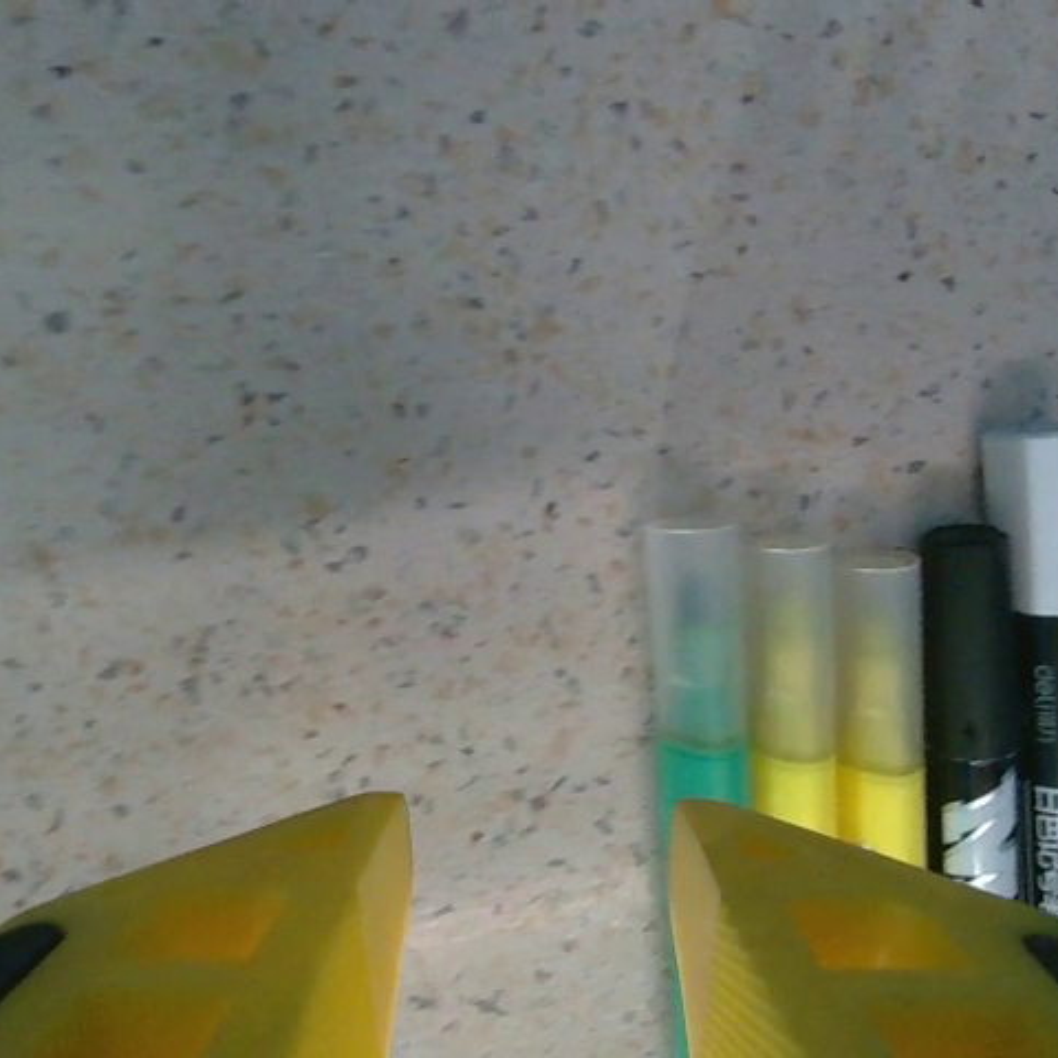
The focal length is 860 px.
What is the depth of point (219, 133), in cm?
12.0
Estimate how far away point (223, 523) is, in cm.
12.9
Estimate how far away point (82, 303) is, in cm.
12.1
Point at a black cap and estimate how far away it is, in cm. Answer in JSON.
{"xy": [970, 644], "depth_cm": 14.1}
